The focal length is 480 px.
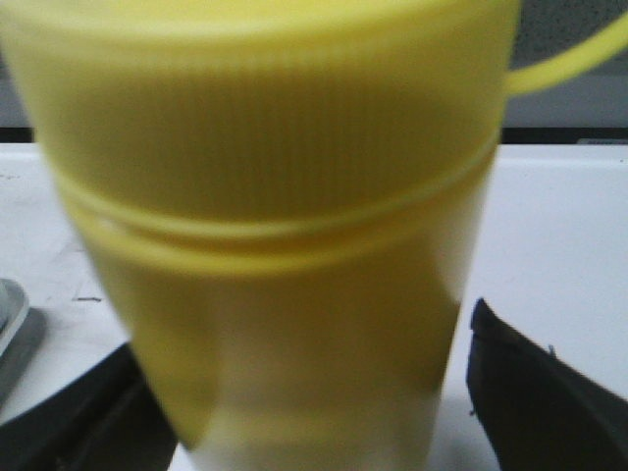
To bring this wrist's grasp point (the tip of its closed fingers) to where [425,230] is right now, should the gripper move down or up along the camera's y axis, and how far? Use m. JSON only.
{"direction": "up", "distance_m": 0.031}

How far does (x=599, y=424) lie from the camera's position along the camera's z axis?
0.228 ft

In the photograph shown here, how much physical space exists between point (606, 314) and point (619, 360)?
0.024 m

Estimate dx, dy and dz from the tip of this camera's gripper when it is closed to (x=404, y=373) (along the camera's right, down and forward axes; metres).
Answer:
(0.016, -0.001, -0.017)

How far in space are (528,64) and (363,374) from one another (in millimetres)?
244

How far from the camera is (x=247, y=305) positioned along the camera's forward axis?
79 millimetres

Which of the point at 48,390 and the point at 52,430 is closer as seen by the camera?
the point at 52,430

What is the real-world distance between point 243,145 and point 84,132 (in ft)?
0.111

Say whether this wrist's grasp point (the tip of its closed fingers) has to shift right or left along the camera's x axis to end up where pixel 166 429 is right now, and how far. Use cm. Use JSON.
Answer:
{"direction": "left", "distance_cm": 3.4}

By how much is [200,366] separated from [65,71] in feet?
0.204

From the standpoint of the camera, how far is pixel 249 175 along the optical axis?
3.22 inches

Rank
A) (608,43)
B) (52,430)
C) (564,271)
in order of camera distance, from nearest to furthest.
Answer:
(52,430)
(564,271)
(608,43)

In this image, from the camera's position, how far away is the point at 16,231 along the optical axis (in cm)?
27.3

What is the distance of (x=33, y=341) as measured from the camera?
21.6cm

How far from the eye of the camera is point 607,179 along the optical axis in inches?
11.19

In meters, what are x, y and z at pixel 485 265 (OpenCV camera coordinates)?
(0.086, 0.020, 0.239)

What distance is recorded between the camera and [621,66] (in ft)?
0.893

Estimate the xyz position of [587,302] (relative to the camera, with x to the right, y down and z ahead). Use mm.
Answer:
(124, 35, 219)

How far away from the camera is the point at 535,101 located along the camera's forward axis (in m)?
0.295

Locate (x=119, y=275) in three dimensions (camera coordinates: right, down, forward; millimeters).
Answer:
(-37, 10, 92)

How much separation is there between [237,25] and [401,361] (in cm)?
7.0

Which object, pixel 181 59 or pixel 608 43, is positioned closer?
pixel 181 59

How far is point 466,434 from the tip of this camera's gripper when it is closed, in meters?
0.093

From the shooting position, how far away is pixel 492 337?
100mm

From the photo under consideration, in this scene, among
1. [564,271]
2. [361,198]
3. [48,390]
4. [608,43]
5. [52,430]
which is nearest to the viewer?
[52,430]

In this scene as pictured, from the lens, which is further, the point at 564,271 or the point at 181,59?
the point at 564,271
